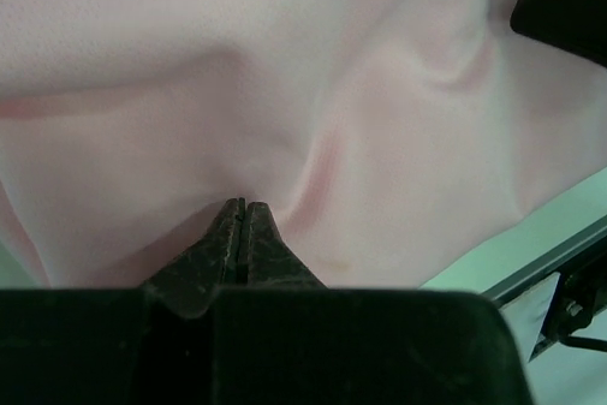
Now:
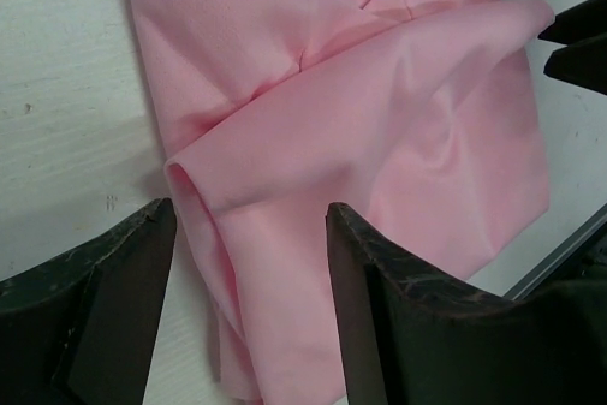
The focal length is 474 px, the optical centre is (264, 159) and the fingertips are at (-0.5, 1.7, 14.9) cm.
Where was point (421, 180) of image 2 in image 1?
[417, 97]
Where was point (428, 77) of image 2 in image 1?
out of view
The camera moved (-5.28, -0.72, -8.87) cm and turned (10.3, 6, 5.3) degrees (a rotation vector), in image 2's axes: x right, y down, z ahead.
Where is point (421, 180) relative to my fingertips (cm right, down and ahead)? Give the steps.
Same point in image 1: (417, 97)
Lens distortion: small
With the camera's turn undone = (417, 97) rotated by (-10.3, -6, -5.3) degrees = (360, 172)
Disparity in x = 360 - 421 = -61 px
Pixels from centre = 360 - 264 = 96 px
Depth = (focal length * move right - pixels from centre * move ahead) / disparity = (474 * (-5.28) - 96 * (-8.87)) / (-61) = (-2502.72 - (-851.52)) / (-61) = -1651.2 / (-61) = 27.1 cm
Right of the camera = (x - centre x) * depth / focal length = (421 - 264) * 27.1 / 474 = 9.0 cm
Down from the camera = (y - centre y) * depth / focal length = (180 - 159) * 27.1 / 474 = 1.2 cm
From the fingertips = (right, down, depth) - fingertips = (9.0, 1.2, 27.1) - (-0.5, 1.7, 14.9) = (9.5, -0.5, 12.2) cm
Between the fingers? no
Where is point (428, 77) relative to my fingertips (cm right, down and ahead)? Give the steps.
Same point in image 1: out of view, so can't triangulate
Depth: about 22.7 cm
Right of the camera = (x - centre x) * depth / focal length = (428 - 264) * 22.7 / 474 = 7.9 cm
Down from the camera = (y - centre y) * depth / focal length = (77 - 159) * 22.7 / 474 = -3.9 cm
From the fingertips = (right, down, depth) - fingertips = (7.9, -3.9, 22.7) - (-0.5, 1.7, 14.9) = (8.4, -5.6, 7.8) cm
Between the fingers? no
